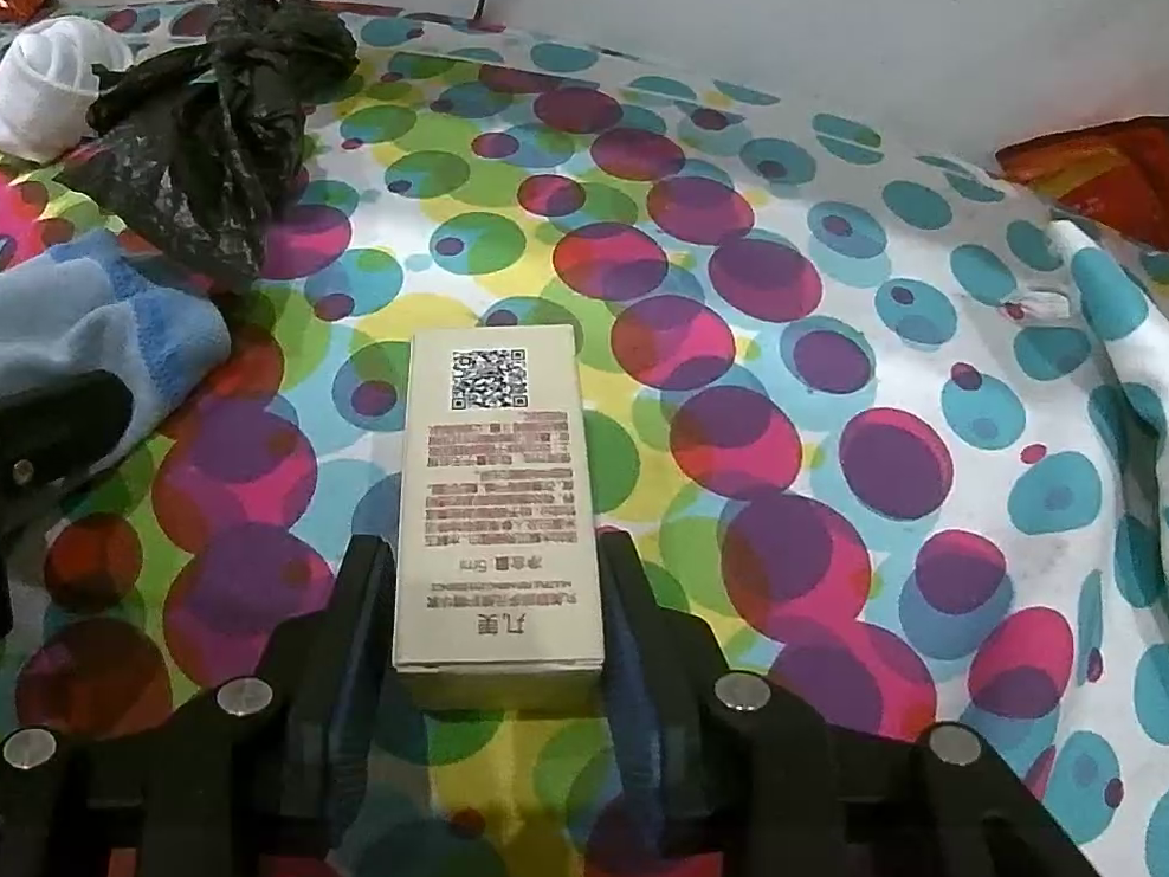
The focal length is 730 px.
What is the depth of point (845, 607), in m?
0.12
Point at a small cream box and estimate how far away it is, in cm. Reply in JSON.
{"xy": [495, 502], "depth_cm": 10.6}
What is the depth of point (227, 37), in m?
0.19
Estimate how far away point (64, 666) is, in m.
0.11
